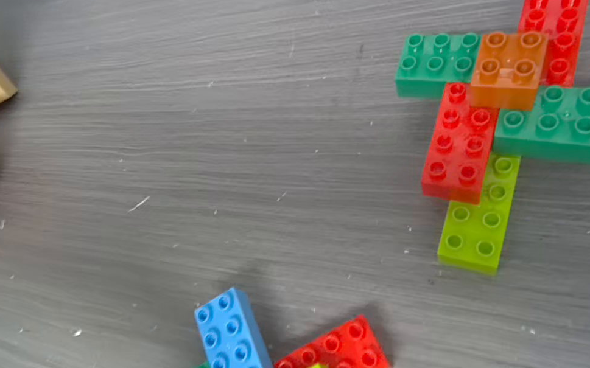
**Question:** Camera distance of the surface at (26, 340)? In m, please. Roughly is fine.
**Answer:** Close to 0.36 m.

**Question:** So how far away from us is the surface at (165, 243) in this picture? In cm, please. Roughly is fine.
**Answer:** 34 cm.

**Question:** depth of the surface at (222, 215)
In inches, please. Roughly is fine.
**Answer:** Depth: 13 in.

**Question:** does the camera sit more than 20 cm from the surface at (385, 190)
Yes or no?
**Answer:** Yes.

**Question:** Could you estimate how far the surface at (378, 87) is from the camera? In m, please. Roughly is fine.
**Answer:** The depth is 0.33 m.

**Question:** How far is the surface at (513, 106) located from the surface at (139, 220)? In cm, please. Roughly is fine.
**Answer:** ~30 cm

